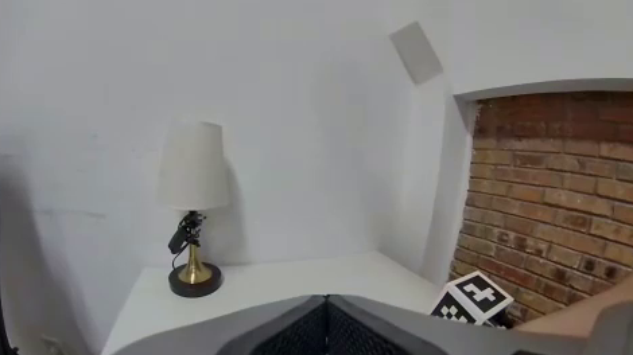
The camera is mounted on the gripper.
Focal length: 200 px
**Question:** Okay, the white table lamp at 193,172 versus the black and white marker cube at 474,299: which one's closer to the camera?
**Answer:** black and white marker cube

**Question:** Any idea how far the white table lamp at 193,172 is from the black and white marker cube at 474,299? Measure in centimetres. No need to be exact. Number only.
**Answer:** 49

